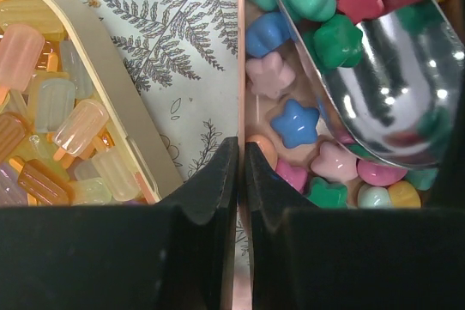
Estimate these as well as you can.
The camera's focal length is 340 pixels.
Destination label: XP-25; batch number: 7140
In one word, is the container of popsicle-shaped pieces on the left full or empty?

Full

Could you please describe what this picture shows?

Two dark gripper fingers are seen above a light surface with a printed leaf pattern, between a container of translucent orange and yellow popsicle-shaped pieces and a container of colourful star-shaped and rounded pieces with a shiny metal scoop.

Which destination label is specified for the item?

Label XP-25

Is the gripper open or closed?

The gripper is closed.

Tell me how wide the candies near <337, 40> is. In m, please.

Probably around 0.020 meters.

